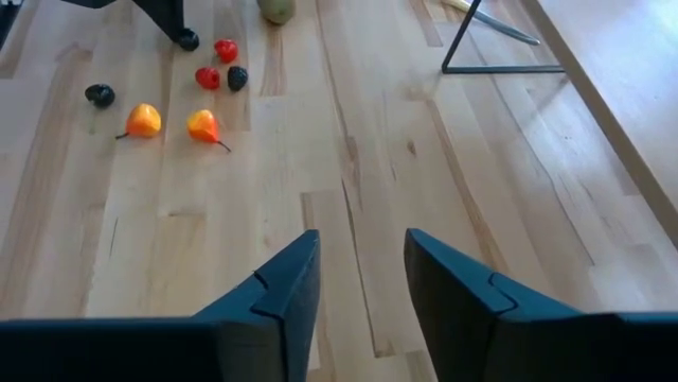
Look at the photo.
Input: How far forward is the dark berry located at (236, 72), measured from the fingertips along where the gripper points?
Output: 12.2 in.
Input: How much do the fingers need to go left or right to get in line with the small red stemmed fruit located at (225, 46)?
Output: Left 5.6 in.
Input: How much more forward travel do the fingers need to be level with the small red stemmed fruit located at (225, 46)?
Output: 13.4 in.
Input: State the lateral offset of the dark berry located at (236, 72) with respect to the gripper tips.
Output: Left 4.8 in.
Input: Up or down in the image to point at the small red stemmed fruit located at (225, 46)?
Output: Up.
